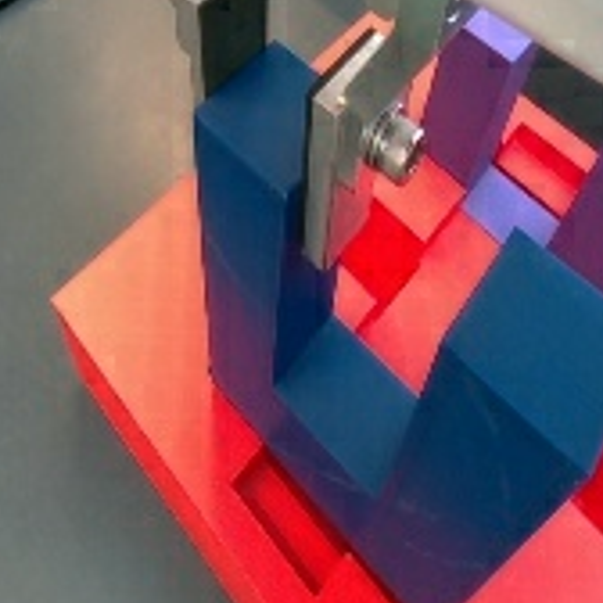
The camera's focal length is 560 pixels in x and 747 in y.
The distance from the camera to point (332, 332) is 196 millimeters.
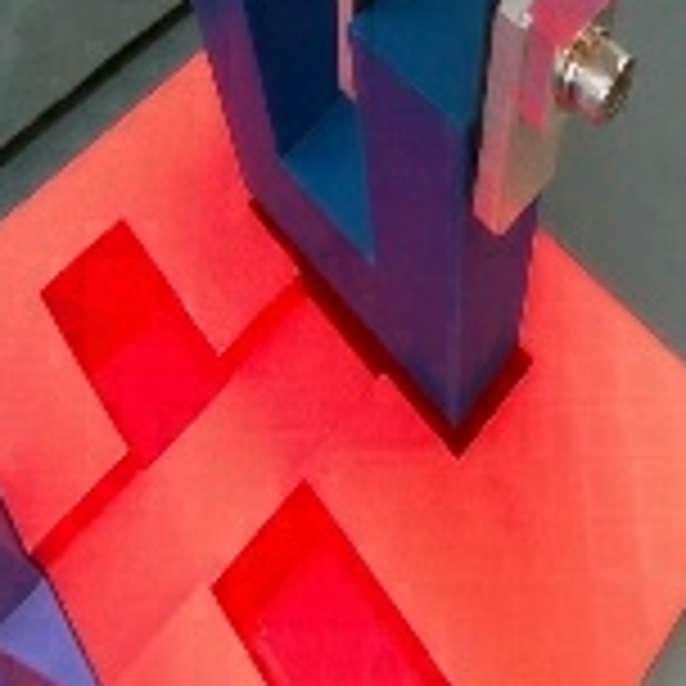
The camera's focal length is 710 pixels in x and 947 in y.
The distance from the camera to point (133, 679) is 196 millimeters.
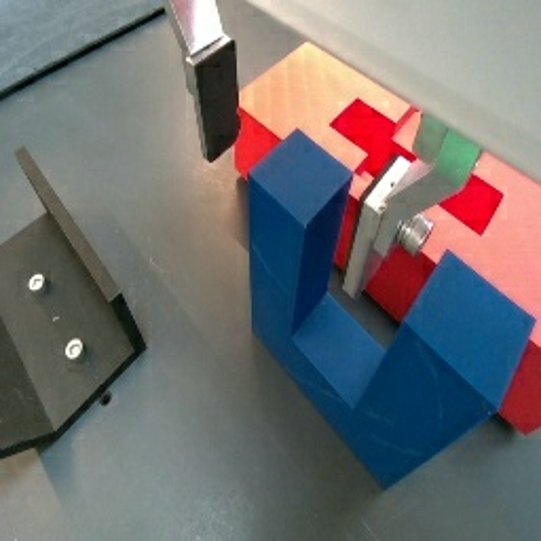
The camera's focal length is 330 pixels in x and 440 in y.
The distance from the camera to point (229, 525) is 164 millimeters.
